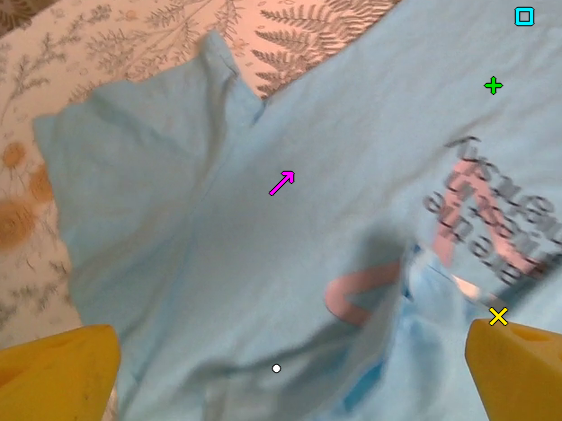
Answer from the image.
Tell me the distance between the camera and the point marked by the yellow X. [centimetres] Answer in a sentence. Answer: From the lens, the point marked by the yellow X is about 21.0 cm away.
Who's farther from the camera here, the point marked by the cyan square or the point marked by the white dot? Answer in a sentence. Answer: As for the point marked by the cyan square and the point marked by the white dot, the farther away is the point marked by the cyan square.
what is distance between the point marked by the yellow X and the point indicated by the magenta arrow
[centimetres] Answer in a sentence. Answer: As the crow flies, the point marked by the yellow X to the point indicated by the magenta arrow is 15.9 cm.
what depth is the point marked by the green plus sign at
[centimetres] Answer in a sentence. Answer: The distance from the camera to the point marked by the green plus sign is 24.8 cm.
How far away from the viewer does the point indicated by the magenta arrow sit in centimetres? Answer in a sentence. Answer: The depth of the point indicated by the magenta arrow is 24.6 cm.
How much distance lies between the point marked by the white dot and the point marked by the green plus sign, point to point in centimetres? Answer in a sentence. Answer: The estimated distance from the point marked by the green plus sign to the point marked by the white dot is 24.6 cm.
